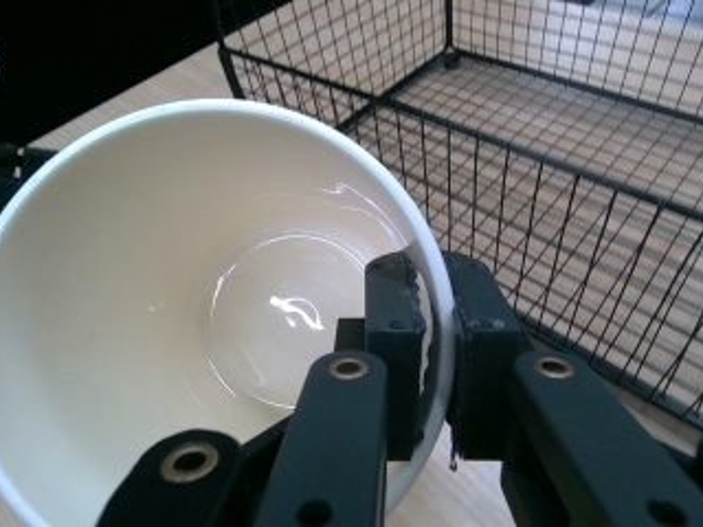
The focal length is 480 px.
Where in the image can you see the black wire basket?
(633, 187)

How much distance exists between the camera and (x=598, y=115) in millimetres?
322

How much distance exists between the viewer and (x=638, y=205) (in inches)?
10.38

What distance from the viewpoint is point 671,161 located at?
28.1cm

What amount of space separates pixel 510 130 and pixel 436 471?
237mm

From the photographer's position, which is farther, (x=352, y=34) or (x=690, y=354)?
(x=352, y=34)

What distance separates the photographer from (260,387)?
0.150m

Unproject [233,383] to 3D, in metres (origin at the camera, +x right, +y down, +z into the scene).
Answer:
(-0.036, 0.037, 0.151)

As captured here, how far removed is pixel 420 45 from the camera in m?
0.436

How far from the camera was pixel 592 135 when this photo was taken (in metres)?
0.309

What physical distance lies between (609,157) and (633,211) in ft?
0.164

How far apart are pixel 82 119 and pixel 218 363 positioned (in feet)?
1.302

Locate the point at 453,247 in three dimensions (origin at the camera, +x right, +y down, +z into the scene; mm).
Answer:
(59, -10, 272)

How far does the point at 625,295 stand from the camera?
23.0 cm

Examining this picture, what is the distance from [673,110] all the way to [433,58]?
0.189m

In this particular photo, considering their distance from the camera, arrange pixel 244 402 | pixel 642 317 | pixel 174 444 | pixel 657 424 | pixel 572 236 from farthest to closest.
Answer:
pixel 572 236
pixel 642 317
pixel 657 424
pixel 244 402
pixel 174 444

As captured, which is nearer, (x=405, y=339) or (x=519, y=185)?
(x=405, y=339)

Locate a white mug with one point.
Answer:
[194,319]

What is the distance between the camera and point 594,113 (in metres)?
0.325
